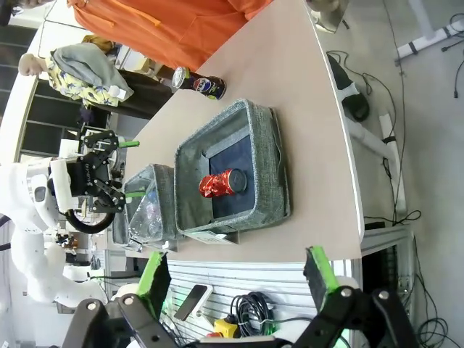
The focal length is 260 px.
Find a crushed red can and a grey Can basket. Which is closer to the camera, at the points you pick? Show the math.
Crushed red can: pixel (230, 181), depth: about 52.6 cm
Grey Can basket: pixel (266, 196), depth: about 41.9 cm
Depths: 41.9 < 52.6
Closer to the camera: grey Can basket
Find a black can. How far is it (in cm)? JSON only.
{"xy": [212, 86], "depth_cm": 64.1}
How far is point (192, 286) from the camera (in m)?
0.950
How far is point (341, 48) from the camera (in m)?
1.310
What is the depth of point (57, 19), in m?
3.277
